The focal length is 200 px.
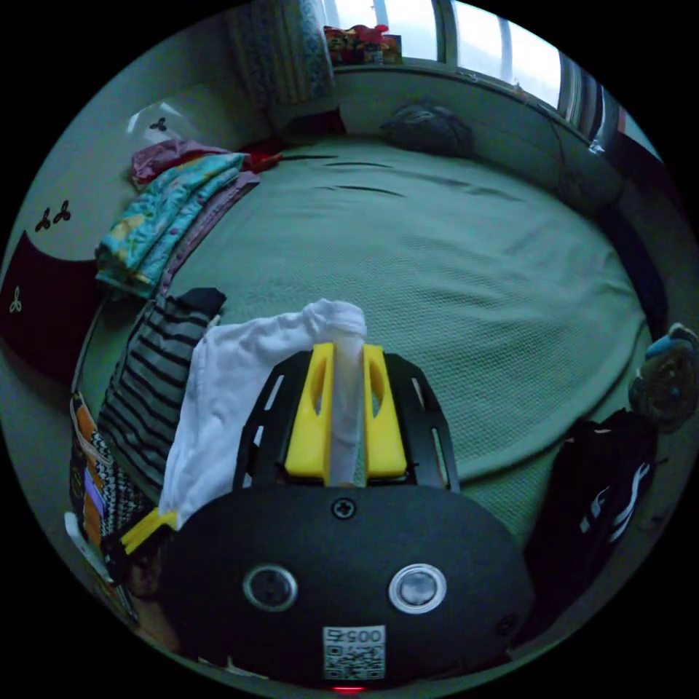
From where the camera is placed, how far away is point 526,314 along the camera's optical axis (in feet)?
0.911

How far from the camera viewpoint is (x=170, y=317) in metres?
0.298

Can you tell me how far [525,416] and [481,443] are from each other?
88 millimetres

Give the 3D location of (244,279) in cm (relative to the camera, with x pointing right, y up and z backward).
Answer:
(-21.0, 14.5, -35.2)

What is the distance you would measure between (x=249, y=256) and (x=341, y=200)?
0.268 m

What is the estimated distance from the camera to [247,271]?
36.1 cm

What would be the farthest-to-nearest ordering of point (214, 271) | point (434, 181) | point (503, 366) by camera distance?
point (434, 181) → point (214, 271) → point (503, 366)

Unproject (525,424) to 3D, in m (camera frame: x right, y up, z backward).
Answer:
(0.253, -0.103, -0.225)

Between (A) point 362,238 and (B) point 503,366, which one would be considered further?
(A) point 362,238

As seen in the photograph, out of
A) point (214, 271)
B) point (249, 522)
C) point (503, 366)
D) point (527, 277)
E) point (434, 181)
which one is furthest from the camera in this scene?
point (434, 181)

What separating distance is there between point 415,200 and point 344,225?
0.702ft

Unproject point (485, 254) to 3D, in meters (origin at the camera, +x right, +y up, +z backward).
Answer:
(0.273, 0.204, -0.338)

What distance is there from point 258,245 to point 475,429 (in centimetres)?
53.3

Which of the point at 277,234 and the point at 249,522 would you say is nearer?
the point at 249,522

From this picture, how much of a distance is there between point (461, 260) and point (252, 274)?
404 millimetres

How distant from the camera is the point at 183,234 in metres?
0.387

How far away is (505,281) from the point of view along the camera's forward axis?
1.013ft

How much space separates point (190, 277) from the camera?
39.3cm

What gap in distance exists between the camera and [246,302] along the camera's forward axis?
12.92 inches

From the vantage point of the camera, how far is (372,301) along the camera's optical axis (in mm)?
306

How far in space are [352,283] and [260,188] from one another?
0.589 meters

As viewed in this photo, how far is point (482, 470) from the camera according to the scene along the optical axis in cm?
20.5
